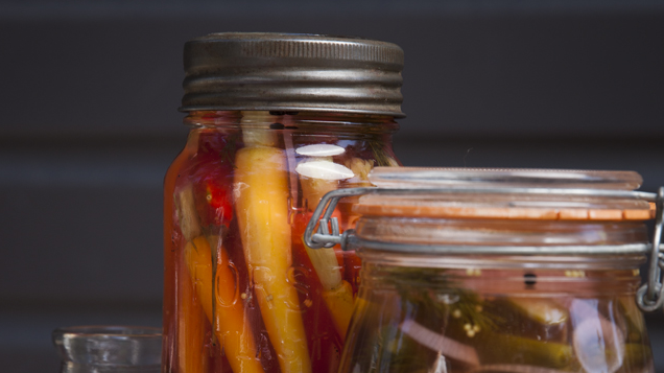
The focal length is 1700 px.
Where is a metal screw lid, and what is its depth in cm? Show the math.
Pixel: (291, 74)
Endpoints: (186, 69), (401, 76)
Size in pixels = √((401 − 186)² + (76 − 69)²) = 215 px
Actual size ≈ 7.9 cm
Distance from the camera = focal length × actual size ÷ size in pixels = 1700 × 7.9 ÷ 215 = 62.5 cm
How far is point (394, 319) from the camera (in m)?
0.575
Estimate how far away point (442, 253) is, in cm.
56.1
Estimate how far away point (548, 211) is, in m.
0.555
